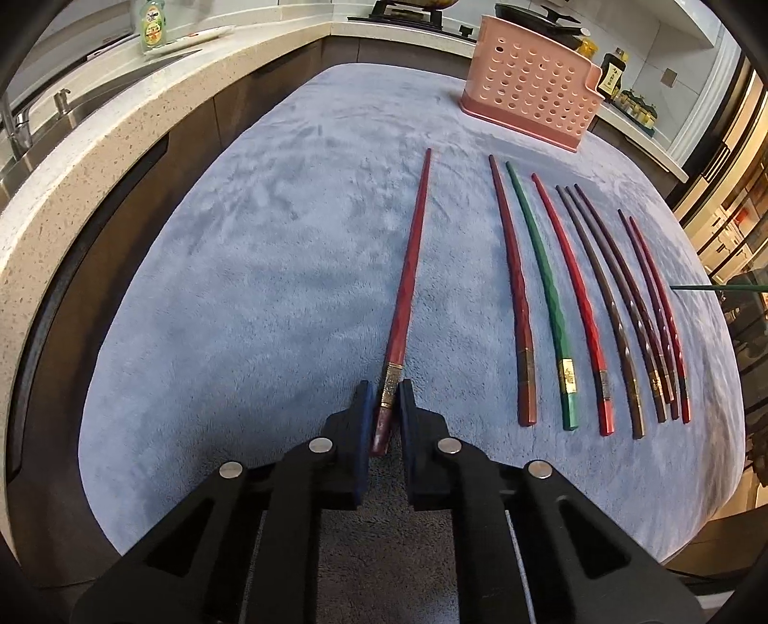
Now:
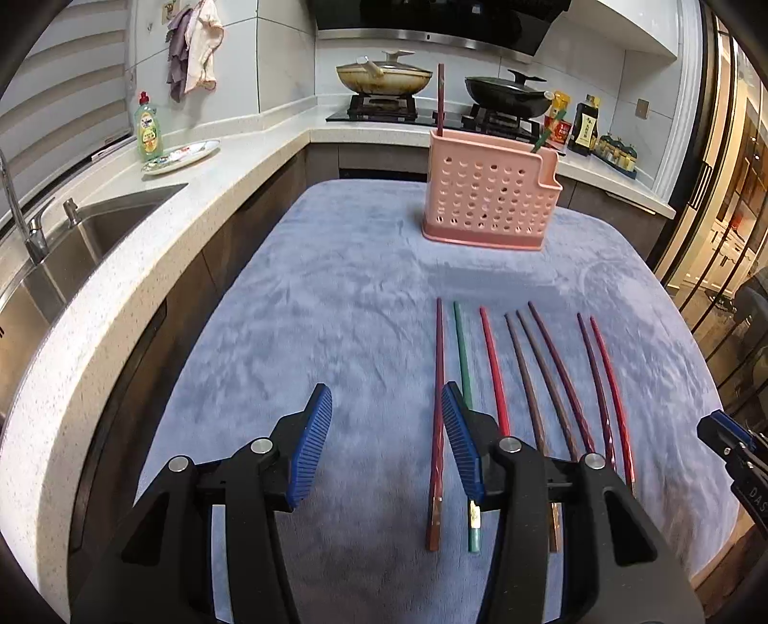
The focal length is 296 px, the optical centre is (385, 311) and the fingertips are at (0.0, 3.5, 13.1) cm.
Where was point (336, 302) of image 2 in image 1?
[379, 139]
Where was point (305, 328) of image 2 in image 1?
[343, 155]
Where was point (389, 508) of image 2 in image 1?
[471, 361]
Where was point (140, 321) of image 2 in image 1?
[135, 148]
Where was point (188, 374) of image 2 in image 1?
[185, 206]
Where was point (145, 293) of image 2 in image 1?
[148, 118]
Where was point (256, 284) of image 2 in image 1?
[280, 123]
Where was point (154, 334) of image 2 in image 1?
[147, 171]
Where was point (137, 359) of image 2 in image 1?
[121, 194]
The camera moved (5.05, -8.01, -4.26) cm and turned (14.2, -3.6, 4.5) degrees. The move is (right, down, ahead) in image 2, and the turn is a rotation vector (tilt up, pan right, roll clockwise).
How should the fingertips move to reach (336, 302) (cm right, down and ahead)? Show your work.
Match in image 1: (379, 139)
Lens distortion: too large to triangulate
Estimated depth ~ 30.2 cm
Right of the camera = (x - centre x) * depth / focal length = (336 - 385) * 30.2 / 296 = -5.0 cm
Down from the camera = (y - centre y) * depth / focal length = (302 - 311) * 30.2 / 296 = -0.9 cm
From the fingertips = (right, down, depth) - fingertips = (-5.0, -0.9, 30.2) - (0.0, 3.5, 13.1) = (-5.0, -4.4, 17.1) cm
Between the fingers? no
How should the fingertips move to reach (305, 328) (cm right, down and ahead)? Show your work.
Match in image 1: (343, 155)
Lens distortion: too large to triangulate
Estimated depth ~ 27.6 cm
Right of the camera ~ -7.7 cm
Down from the camera ~ 1.6 cm
From the fingertips = (right, down, depth) - fingertips = (-7.7, 1.6, 27.6) - (0.0, 3.5, 13.1) = (-7.7, -1.9, 14.5) cm
Between the fingers? no
